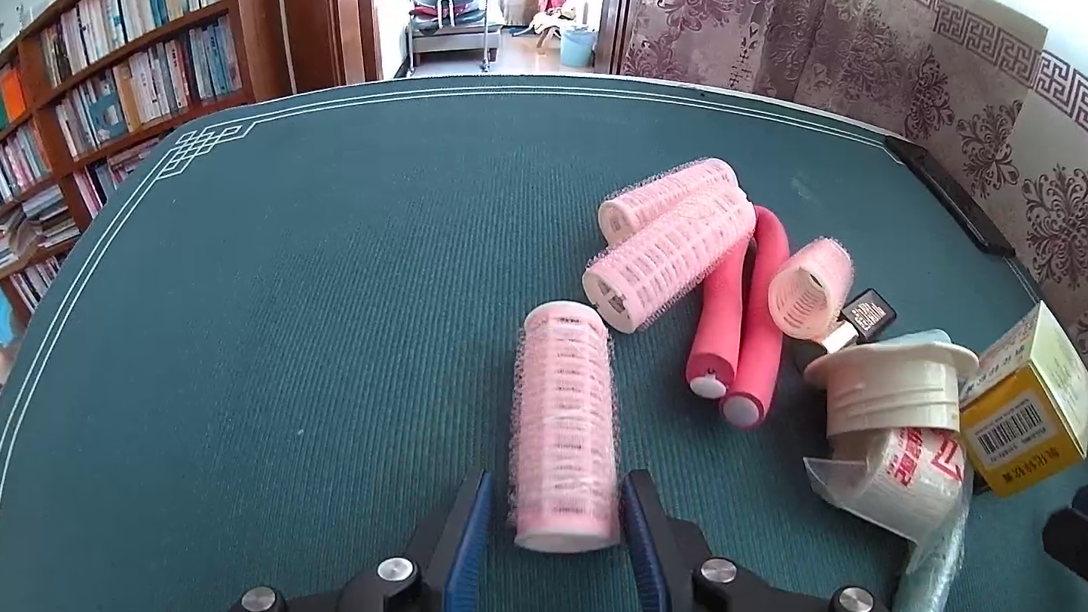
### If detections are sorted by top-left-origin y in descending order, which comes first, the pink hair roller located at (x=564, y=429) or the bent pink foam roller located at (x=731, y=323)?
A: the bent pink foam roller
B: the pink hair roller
B

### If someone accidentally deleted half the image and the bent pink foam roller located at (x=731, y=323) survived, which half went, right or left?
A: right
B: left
B

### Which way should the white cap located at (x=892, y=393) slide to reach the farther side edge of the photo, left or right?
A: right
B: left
B

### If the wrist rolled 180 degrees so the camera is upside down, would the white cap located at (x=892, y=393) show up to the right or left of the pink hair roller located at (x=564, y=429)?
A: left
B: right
A

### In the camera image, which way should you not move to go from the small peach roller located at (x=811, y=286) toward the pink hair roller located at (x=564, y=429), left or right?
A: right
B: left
A

